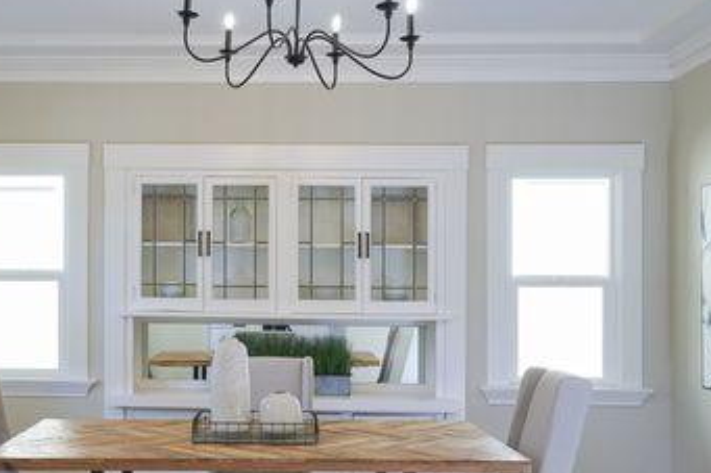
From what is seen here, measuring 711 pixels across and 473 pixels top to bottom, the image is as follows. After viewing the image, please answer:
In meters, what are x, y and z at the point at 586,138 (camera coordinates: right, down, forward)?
(1.26, -0.53, 5.00)

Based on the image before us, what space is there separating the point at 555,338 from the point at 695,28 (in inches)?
68.4

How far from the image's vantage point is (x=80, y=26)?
438 centimetres

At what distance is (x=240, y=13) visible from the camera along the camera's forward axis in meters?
4.27

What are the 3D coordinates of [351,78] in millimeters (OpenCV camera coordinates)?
(-31, -874, 4894)

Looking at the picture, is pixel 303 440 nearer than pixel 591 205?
Yes

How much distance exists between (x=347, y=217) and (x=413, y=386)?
1.06 m

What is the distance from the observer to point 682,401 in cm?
481

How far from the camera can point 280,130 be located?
4864mm

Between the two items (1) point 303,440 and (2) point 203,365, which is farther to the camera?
(2) point 203,365

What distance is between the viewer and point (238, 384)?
3.29 m

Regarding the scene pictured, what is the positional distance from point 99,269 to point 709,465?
3.35 m

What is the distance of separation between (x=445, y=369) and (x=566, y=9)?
76.5 inches

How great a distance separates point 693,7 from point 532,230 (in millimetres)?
1384

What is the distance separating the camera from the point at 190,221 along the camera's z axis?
15.7 ft

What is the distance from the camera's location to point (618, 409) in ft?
16.1

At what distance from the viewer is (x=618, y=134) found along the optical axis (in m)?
5.02

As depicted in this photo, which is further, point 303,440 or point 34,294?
point 34,294

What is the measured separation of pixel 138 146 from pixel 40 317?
1115mm

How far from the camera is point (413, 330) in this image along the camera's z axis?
5.07 m

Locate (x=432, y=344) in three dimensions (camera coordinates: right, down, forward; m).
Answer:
(0.43, 0.61, 4.94)
